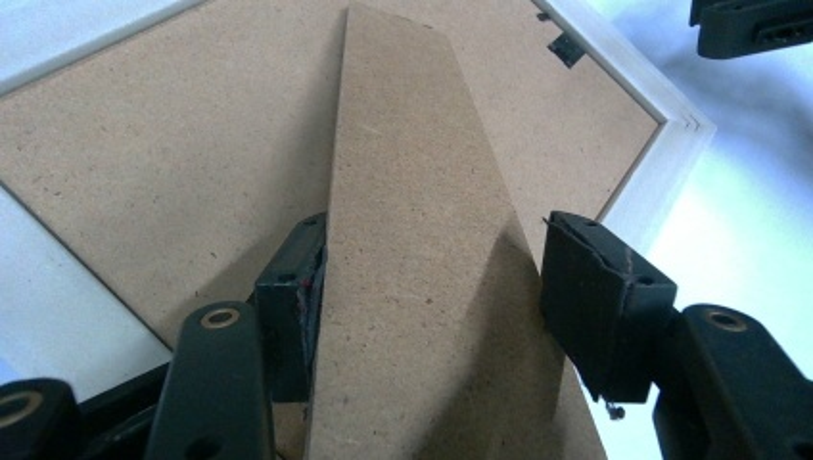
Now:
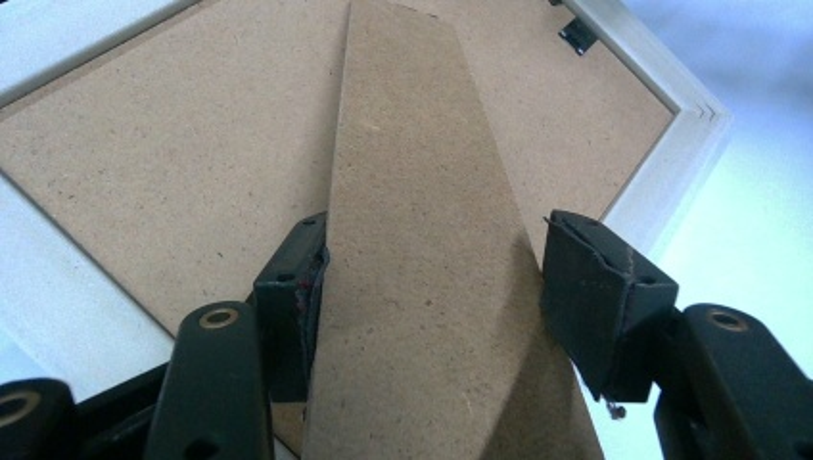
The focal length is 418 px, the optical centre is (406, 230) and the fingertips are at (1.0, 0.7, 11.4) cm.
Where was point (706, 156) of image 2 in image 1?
[693, 164]
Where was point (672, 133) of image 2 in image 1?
[660, 142]
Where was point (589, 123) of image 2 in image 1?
[581, 131]
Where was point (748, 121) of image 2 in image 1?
[731, 132]
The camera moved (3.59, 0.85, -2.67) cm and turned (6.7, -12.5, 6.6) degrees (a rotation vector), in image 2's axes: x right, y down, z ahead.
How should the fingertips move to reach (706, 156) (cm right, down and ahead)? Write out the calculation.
In image 1: (693, 164)
Lens distortion: small
Without the rotation = (693, 164) rotated by (-6.7, 12.5, -6.6) degrees = (837, 161)
Disparity in x = 837 - 706 = 131 px
Pixels from centre = 837 - 406 = 431 px
Depth = (focal length · move right - pixels from centre · move ahead) / disparity = (418 · 3.59 - 431 · (-2.67)) / 131 = (1500.62 - (-1150.77)) / 131 = 2651.39 / 131 = 20.2 cm
Right of the camera ≈ 14.7 cm
Down from the camera ≈ -3.6 cm
From the fingertips = (right, down, depth) - fingertips = (14.7, -3.6, 20.2) - (1.0, 0.7, 11.4) = (13.7, -4.3, 8.8) cm
Between the fingers? no
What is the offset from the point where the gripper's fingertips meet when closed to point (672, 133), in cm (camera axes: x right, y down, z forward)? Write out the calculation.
In image 1: (660, 142)
Lens distortion: small
Without the rotation = (660, 142) rotated by (-6.7, 12.5, -6.6) degrees = (786, 143)
Disparity in x = 786 - 672 = 114 px
Pixels from centre = 786 - 406 = 380 px
Depth = (focal length · move right - pixels from centre · move ahead) / disparity = (418 · 3.59 - 380 · (-2.67)) / 114 = (1500.62 - (-1014.6)) / 114 = 2515.22 / 114 = 22.1 cm
Right of the camera = (x - centre x) · depth / focal length = (672 - 406) · 22.1 / 418 = 14.1 cm
Down from the camera = (y - centre y) · depth / focal length = (133 - 230) · 22.1 / 418 = -5.1 cm
From the fingertips = (right, down, depth) - fingertips = (14.1, -5.1, 22.1) - (1.0, 0.7, 11.4) = (13.1, -5.8, 10.7) cm
Between the fingers? no
